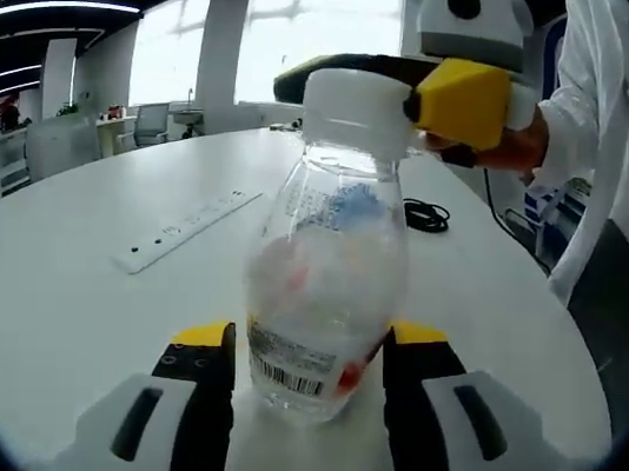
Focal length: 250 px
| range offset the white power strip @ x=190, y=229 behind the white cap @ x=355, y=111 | 25.3 cm |
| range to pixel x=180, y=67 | 243.6 cm |
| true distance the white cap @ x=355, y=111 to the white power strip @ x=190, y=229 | 30.9 cm |
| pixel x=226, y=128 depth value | 259.4 cm |
